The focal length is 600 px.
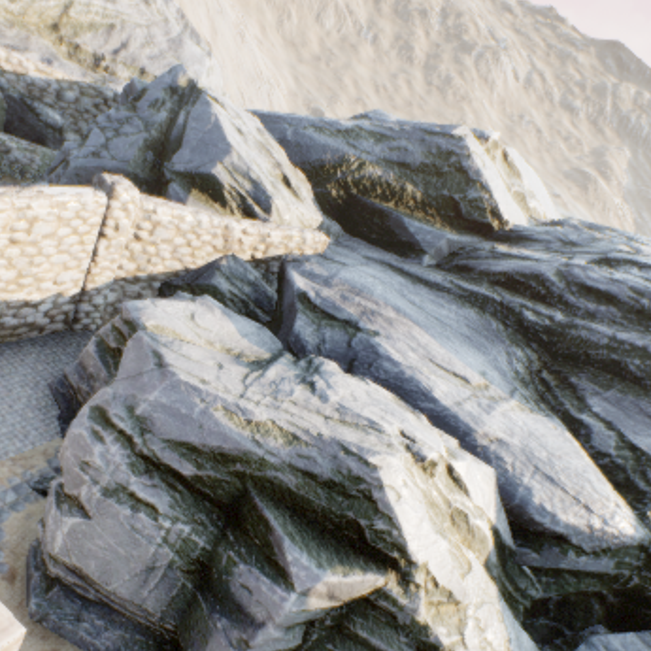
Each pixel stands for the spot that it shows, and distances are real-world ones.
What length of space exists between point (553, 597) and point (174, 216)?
10.0 metres

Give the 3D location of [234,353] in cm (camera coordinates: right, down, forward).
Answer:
(-161, 53, 1051)

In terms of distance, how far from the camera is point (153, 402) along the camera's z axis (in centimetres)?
714

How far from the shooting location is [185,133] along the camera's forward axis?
15.6 m

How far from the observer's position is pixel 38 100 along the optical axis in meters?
18.1

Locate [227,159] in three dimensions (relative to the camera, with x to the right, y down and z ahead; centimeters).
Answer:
(-245, -397, 1513)

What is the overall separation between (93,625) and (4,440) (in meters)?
3.62

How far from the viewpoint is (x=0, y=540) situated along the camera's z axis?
24.6ft

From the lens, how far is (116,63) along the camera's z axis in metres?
23.1

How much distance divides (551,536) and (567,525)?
277 mm

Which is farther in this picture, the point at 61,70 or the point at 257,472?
the point at 61,70

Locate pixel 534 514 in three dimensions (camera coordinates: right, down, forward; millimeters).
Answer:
(3013, 2770, 8767)

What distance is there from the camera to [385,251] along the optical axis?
1802cm

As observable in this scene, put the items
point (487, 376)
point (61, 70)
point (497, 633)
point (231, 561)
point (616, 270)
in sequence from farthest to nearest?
point (61, 70)
point (616, 270)
point (487, 376)
point (497, 633)
point (231, 561)

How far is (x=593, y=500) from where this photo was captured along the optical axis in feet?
30.4

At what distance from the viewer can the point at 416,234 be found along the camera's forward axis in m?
17.6

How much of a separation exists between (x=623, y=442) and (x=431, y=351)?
3777mm

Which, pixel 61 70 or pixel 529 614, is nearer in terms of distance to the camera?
pixel 529 614

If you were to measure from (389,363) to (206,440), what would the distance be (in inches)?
200

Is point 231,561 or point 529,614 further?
point 529,614

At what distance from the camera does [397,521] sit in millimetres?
6888

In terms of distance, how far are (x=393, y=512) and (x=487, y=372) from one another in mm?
6133

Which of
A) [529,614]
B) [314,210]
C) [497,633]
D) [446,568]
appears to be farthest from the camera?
[314,210]
